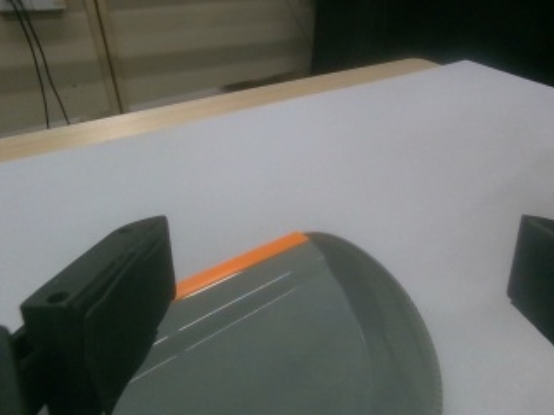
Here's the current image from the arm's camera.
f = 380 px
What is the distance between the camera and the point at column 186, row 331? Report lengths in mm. 191mm.
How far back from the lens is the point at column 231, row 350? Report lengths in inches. 7.3in.
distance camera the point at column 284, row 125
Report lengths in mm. 394mm.
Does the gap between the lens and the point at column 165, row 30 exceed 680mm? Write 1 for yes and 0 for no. 1
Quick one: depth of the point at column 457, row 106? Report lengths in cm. 46.3cm.
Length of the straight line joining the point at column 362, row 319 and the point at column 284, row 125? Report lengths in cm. 24.5cm.
